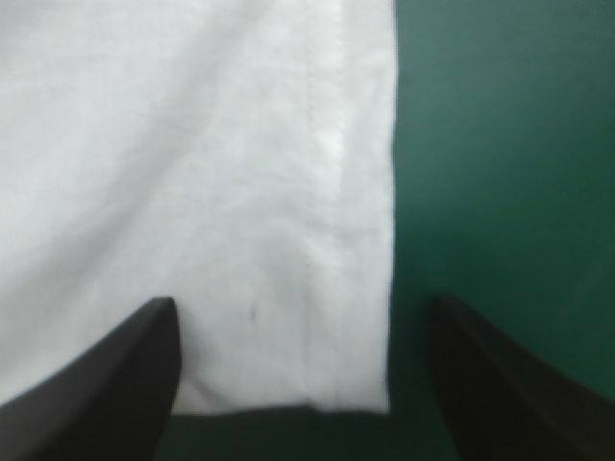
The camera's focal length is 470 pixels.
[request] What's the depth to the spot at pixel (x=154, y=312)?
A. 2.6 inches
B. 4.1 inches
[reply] B
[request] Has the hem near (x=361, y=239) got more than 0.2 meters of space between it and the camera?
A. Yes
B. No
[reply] B
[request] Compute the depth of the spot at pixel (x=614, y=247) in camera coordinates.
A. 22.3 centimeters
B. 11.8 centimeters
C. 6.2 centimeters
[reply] B
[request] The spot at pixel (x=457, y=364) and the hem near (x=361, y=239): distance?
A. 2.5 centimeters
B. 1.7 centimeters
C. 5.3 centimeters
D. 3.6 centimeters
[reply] D
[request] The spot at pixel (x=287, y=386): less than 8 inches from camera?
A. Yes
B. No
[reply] A
